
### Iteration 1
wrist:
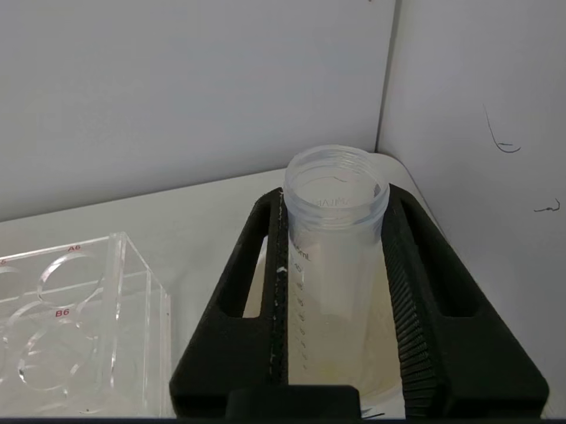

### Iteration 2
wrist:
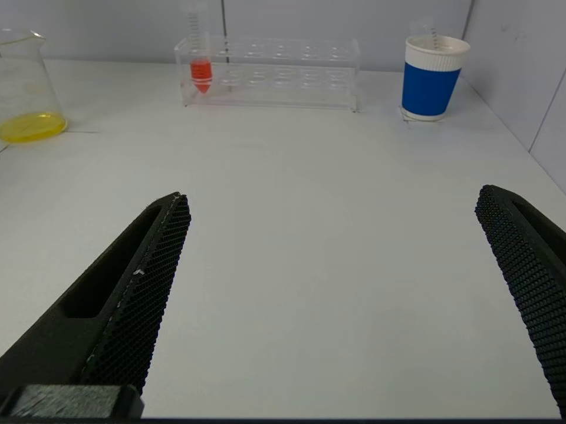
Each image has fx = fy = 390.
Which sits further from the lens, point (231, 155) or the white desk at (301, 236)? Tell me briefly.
Farther: point (231, 155)
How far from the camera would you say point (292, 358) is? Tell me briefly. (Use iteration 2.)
Looks like 9.1 inches.
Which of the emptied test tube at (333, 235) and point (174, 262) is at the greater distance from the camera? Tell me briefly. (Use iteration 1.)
Farther: point (174, 262)
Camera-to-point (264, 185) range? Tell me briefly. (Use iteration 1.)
Roughly 12.5 inches.
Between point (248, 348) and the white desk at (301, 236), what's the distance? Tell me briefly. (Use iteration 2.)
I get 4.3 inches.
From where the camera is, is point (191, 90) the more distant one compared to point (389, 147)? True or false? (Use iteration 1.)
false
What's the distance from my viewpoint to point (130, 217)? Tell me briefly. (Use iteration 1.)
Looks like 12.1 inches.
